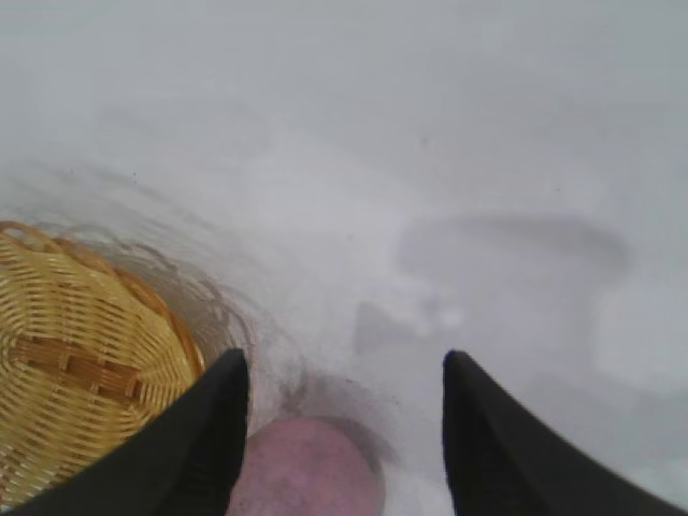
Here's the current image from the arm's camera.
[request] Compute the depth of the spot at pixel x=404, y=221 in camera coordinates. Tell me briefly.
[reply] Somewhere near 22.7 cm.
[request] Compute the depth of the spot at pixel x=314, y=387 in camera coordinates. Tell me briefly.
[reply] Somewhere near 23.0 cm.
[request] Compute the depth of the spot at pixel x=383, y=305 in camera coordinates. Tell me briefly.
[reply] Somewhere near 22.5 cm.
